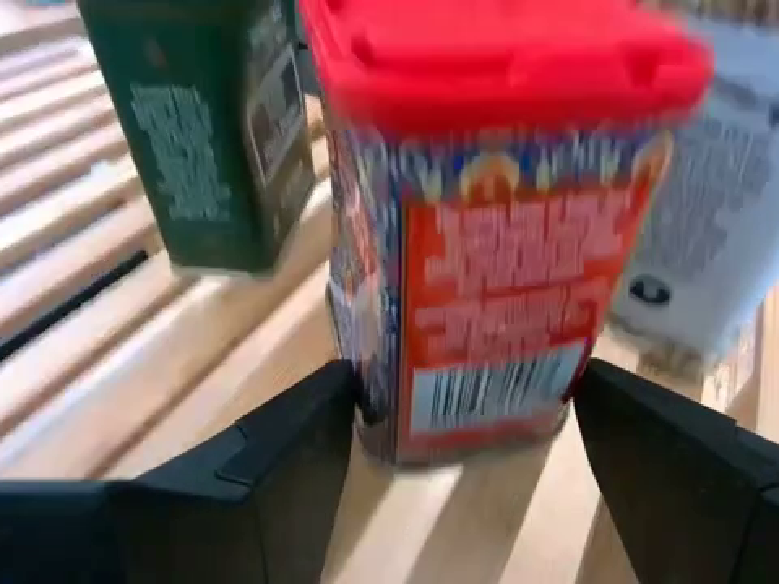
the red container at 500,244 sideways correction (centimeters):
right: 0.2
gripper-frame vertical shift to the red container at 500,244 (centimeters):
up: 3.8
